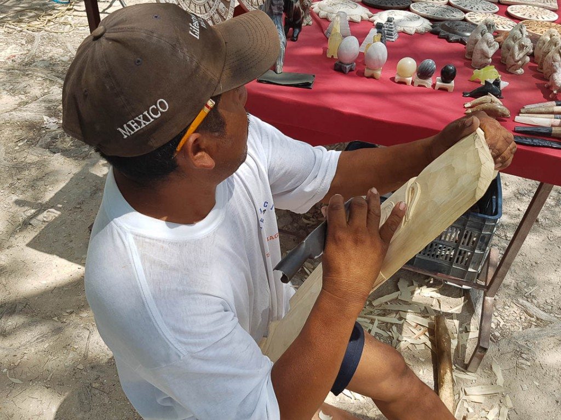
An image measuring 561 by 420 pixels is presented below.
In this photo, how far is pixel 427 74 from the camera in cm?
213

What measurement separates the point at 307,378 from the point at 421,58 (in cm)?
190

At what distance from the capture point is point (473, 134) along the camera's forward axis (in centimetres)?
125

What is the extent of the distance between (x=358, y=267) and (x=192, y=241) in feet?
1.30

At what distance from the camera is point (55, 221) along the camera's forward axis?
2.98 m

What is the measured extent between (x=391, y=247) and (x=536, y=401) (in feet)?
4.95

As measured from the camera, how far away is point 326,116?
2.03 m

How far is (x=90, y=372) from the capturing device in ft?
7.16

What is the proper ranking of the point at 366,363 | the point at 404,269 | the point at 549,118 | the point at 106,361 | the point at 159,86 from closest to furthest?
the point at 159,86 → the point at 366,363 → the point at 549,118 → the point at 106,361 → the point at 404,269

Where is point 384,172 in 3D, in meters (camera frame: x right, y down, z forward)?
(0.36, -0.13, 1.57)

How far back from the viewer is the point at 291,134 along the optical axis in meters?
2.16

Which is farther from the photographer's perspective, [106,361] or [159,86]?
[106,361]

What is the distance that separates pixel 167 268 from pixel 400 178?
35.1 inches

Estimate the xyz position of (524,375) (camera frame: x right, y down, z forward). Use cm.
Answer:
(118, 80, 223)

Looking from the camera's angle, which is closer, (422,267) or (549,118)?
(549,118)

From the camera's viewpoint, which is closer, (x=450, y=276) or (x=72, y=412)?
(x=72, y=412)

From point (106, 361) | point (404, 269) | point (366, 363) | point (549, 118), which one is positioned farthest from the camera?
point (404, 269)

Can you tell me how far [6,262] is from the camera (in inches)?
107

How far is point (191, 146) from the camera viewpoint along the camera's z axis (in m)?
1.00

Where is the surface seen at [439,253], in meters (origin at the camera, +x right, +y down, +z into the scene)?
(0.82, 0.23, 2.38)

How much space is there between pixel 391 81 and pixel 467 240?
2.81 ft

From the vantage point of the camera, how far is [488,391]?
2170 millimetres

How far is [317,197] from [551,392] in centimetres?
157
